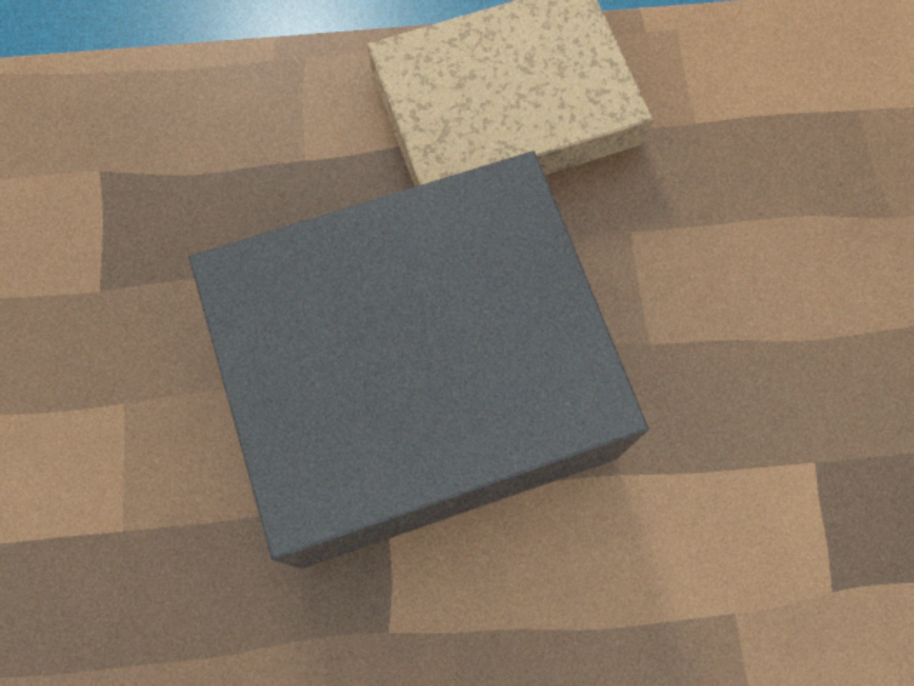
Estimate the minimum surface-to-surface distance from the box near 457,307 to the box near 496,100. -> Roughly 1.5 centimeters.
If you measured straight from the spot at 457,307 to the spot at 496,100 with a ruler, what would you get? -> Roughly 10.7 centimeters.
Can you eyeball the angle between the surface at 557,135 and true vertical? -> Roughly 90 deg.
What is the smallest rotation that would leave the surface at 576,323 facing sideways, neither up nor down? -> Roughly 90 deg.
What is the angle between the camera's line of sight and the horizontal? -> Roughly 73 deg.
